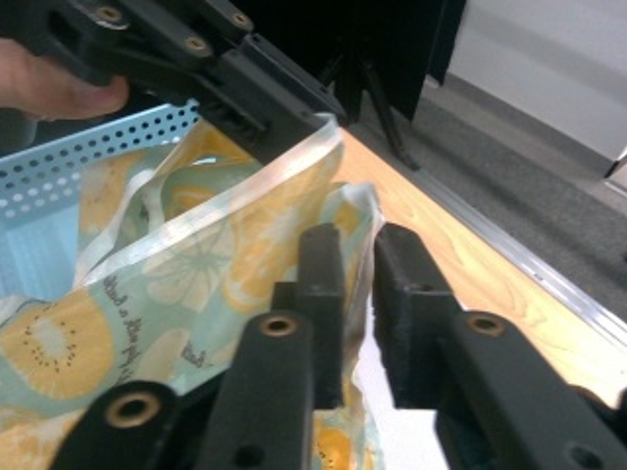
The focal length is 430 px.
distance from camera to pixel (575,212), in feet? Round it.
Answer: 5
